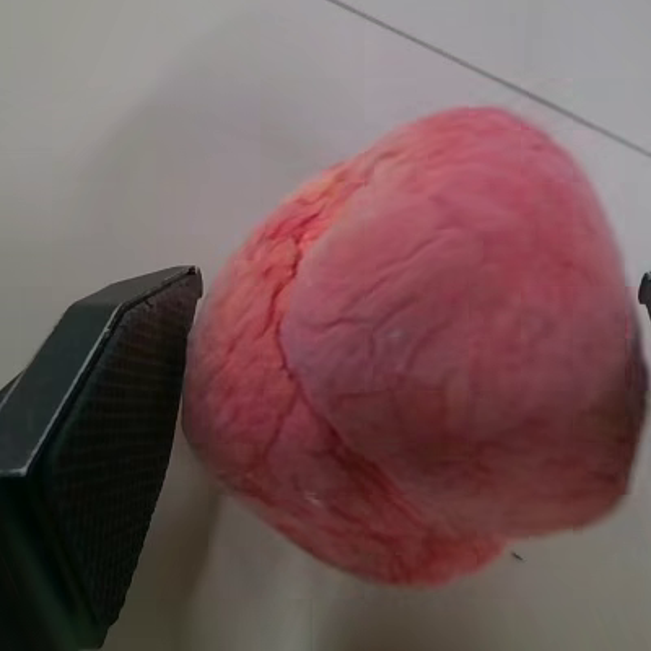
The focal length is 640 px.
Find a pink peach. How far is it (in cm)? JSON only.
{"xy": [430, 344], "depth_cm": 6.8}
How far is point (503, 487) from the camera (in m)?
0.072
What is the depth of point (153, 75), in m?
0.143
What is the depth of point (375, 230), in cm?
7.3
